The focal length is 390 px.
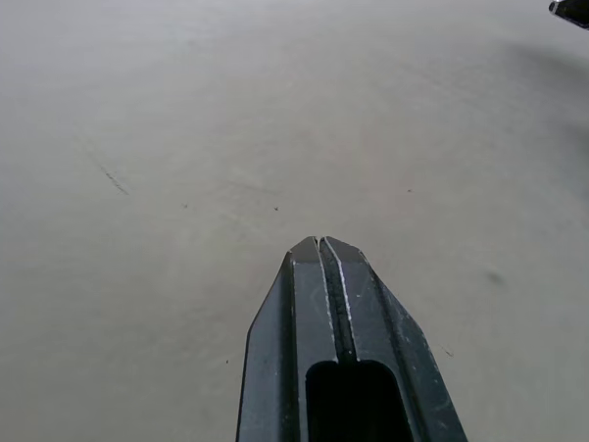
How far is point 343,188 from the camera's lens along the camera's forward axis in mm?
138

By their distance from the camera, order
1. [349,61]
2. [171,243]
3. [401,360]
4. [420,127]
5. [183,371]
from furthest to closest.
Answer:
[349,61]
[420,127]
[171,243]
[183,371]
[401,360]

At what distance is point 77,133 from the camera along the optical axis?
13.5cm

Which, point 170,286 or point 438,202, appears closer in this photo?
point 170,286

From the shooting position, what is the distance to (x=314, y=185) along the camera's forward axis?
0.136 m

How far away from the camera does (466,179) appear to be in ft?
0.499

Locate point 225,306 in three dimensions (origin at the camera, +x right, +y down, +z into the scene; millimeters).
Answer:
(-18, 23, 103)

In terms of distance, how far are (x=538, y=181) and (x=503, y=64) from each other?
3.83 inches

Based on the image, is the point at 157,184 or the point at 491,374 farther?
the point at 157,184

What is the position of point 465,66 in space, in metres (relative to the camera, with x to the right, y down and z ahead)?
(0.093, -0.085, 0.212)

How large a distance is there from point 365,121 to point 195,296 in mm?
105

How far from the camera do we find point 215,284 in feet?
0.351

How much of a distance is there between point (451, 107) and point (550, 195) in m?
0.060

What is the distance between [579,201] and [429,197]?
0.225 ft

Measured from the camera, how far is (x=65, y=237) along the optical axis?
0.356 ft

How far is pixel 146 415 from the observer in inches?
3.31

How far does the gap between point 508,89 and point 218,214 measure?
6.81 inches

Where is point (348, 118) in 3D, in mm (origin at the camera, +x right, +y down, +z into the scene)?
(23, -44, 165)

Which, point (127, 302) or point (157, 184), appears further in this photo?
point (157, 184)

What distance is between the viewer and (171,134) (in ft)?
0.464

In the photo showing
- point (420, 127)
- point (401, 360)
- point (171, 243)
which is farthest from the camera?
point (420, 127)

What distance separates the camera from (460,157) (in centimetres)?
16.1

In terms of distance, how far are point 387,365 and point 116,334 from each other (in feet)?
0.224
